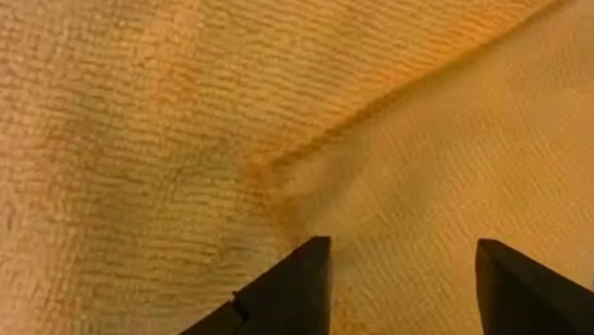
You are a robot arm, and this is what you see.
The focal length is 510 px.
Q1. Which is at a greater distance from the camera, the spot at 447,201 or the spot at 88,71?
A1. the spot at 447,201

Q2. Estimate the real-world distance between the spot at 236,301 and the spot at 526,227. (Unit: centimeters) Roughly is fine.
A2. about 9 centimetres

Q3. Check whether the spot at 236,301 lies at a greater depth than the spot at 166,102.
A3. no

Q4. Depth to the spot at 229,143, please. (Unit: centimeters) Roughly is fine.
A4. about 11 centimetres

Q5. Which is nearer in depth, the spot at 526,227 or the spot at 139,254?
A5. the spot at 139,254

